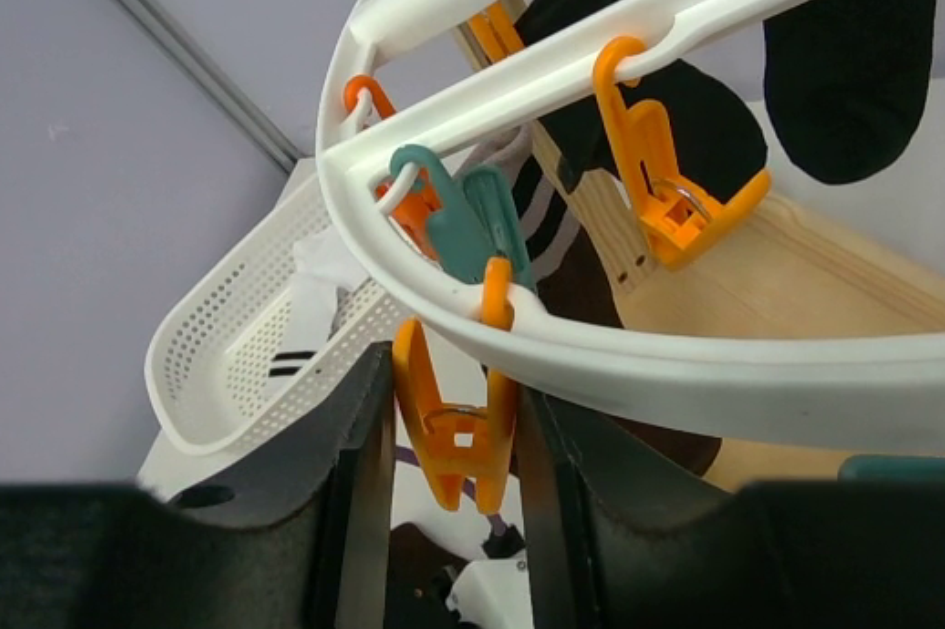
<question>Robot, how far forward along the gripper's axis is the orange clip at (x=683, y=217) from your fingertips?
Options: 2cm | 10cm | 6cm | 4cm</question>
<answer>4cm</answer>
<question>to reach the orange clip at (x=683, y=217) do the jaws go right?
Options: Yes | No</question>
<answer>Yes</answer>
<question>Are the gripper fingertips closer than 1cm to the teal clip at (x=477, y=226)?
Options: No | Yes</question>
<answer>No</answer>
